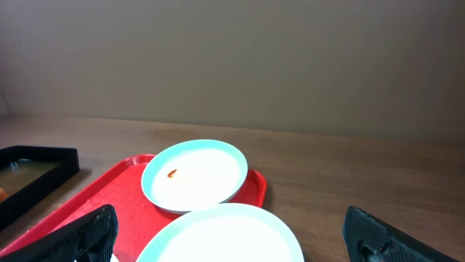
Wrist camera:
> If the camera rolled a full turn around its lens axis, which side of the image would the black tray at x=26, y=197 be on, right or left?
left
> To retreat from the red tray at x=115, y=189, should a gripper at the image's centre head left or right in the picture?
right
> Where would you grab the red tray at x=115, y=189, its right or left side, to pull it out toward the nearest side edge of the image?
left
